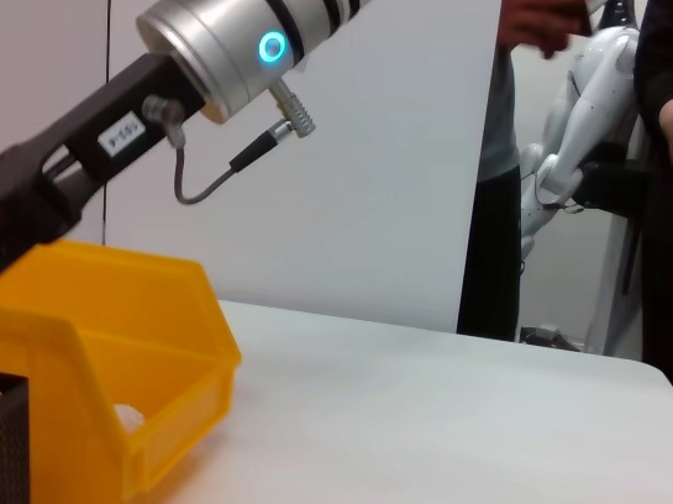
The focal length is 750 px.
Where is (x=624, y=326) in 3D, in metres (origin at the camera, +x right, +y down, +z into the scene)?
(0.806, 0.210, 2.121)

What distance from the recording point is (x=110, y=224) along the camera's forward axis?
846mm

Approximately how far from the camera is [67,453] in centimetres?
38.6

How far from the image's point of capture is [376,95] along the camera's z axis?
2.546 ft

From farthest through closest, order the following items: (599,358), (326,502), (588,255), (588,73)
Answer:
(588,255) > (588,73) > (599,358) > (326,502)

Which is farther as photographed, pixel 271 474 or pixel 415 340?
pixel 415 340

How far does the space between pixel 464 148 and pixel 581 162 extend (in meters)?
1.287

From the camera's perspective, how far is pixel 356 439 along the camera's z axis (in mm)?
535

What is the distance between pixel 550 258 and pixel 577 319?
23.1 centimetres

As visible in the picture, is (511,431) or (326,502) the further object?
(511,431)

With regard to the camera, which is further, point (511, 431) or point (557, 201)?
point (557, 201)

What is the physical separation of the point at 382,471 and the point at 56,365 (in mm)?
224

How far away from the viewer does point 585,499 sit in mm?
485

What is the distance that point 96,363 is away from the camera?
51.8cm

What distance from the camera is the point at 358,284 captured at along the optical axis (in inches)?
32.71

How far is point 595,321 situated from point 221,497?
2.043 meters

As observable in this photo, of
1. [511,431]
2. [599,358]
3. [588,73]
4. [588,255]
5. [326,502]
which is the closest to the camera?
[326,502]

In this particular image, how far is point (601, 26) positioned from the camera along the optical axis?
1.989m

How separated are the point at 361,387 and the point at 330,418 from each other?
0.069m

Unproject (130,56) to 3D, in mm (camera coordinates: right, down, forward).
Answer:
(-215, -205, 791)

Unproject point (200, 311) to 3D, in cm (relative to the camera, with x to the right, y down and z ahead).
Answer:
(-8.9, 3.9, 49.3)

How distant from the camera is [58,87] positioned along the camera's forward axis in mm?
783

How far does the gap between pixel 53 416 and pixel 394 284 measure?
0.490 metres
